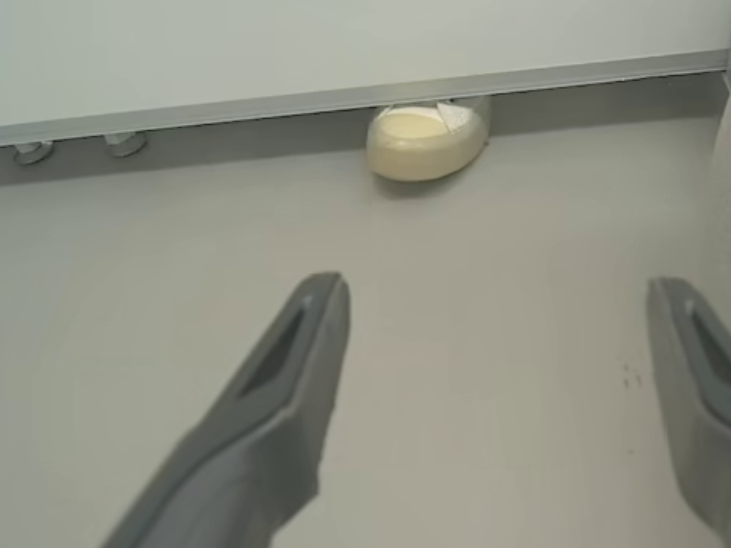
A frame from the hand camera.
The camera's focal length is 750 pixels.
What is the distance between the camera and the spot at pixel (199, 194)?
around 690 millimetres
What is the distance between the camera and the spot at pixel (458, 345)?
around 522 millimetres
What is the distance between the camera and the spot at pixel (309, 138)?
around 709 millimetres
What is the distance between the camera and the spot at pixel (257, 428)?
around 85 millimetres
